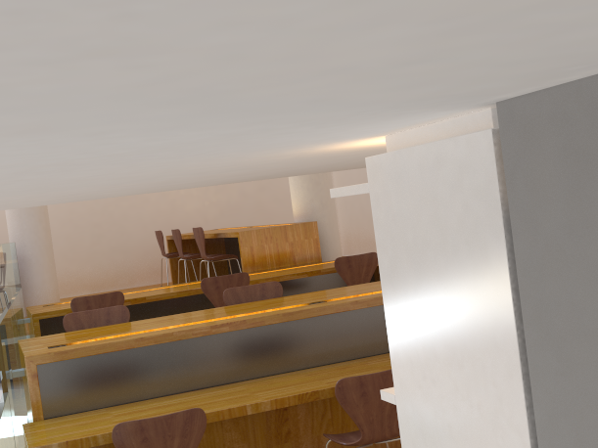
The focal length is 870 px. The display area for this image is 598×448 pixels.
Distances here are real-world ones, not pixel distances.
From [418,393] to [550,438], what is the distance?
0.31 m

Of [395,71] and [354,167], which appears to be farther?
[354,167]

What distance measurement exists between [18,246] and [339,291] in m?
4.71

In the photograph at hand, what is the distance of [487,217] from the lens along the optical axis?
3.41 feet

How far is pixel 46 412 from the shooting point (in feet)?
13.5

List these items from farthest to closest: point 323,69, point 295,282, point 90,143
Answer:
point 295,282, point 90,143, point 323,69

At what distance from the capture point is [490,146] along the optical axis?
1.01 m

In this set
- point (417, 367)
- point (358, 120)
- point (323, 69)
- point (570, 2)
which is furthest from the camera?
point (417, 367)

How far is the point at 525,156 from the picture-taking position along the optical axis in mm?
950

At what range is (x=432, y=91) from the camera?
0.79 meters

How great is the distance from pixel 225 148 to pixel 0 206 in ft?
3.58

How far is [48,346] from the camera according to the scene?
14.2ft

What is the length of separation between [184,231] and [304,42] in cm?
1092

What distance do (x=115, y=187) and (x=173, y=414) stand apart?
188cm

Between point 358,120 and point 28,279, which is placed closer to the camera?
point 358,120

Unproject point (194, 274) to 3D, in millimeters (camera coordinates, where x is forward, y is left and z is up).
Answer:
(10786, 1307, -629)

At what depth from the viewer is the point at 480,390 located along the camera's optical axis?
3.62ft

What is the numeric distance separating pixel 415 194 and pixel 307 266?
255 inches

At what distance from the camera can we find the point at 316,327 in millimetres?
4596

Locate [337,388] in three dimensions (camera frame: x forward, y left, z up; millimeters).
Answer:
(3767, -165, -715)

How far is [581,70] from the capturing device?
79cm

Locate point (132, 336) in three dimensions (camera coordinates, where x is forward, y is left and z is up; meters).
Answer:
(4.30, 0.83, -0.56)

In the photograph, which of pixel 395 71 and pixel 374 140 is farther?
pixel 374 140
